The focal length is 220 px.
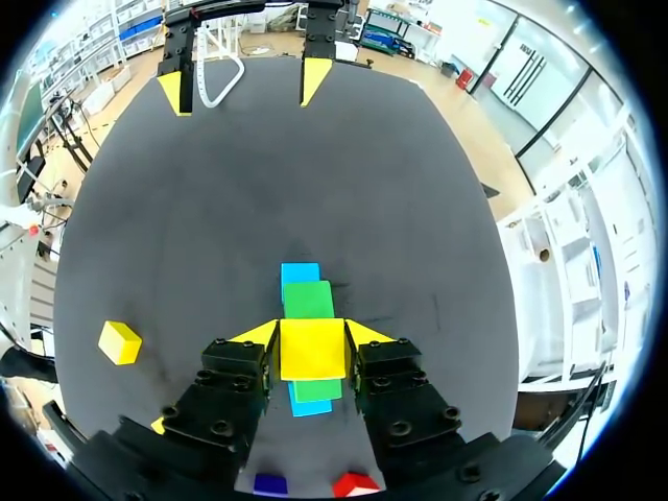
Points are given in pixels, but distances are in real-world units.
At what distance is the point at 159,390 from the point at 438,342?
0.280 metres

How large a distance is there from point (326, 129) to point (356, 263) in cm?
19.1

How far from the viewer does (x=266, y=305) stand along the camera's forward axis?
0.180m

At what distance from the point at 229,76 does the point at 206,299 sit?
41.4 cm

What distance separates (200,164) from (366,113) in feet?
0.870

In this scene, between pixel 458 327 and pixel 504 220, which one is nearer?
pixel 458 327

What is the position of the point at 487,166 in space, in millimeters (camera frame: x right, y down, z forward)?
(1723, -791, 1684)

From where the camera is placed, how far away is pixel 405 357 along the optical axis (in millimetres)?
72

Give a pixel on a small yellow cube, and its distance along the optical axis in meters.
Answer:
(311, 349), 0.109 meters

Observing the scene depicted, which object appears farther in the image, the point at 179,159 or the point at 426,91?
the point at 426,91

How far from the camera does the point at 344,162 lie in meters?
0.256

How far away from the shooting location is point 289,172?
0.237 metres

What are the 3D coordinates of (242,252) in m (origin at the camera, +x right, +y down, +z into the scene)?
(-0.071, 0.008, 0.194)

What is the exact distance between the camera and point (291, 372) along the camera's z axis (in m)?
0.103

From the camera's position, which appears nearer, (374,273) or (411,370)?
(411,370)

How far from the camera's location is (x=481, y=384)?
0.171m

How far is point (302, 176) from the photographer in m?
0.237

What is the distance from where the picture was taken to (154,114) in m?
0.253
